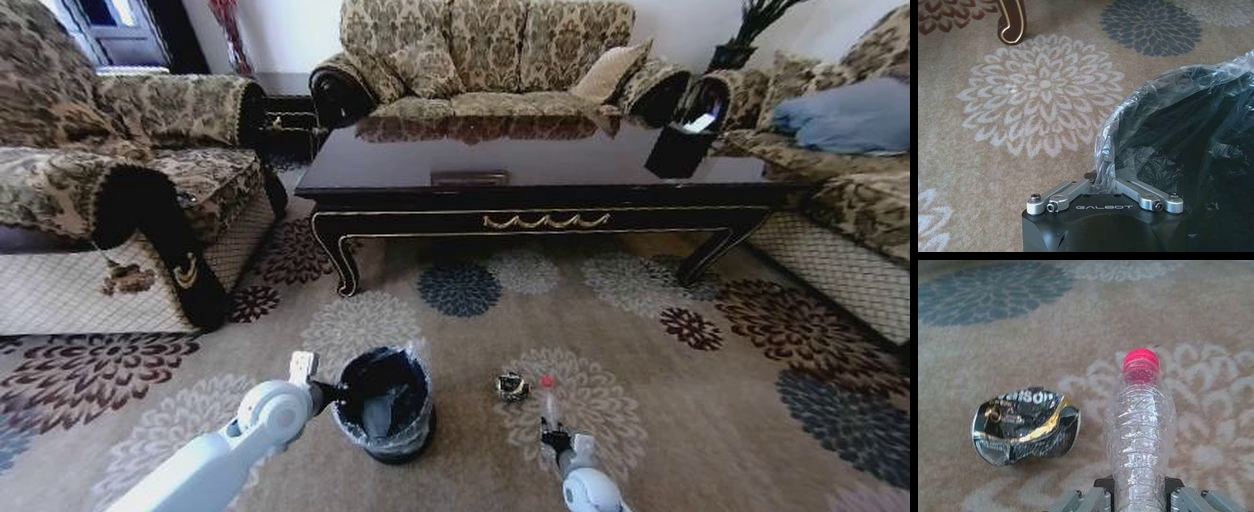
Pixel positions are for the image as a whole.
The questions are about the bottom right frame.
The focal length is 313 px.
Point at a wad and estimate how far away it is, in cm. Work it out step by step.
Location: (1024, 426)
Edges: (971, 433), (1080, 416)
Span in pixels = sqrt((1080 - 971)**2 + (433 - 416)**2) = 110 px
Real span ~ 9.9 cm
Depth = focal length * real span / span in pixels = 313 * 9.9 / 110 = 28.2 cm
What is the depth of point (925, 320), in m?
0.579
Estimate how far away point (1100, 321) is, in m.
0.539
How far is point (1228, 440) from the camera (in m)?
0.320
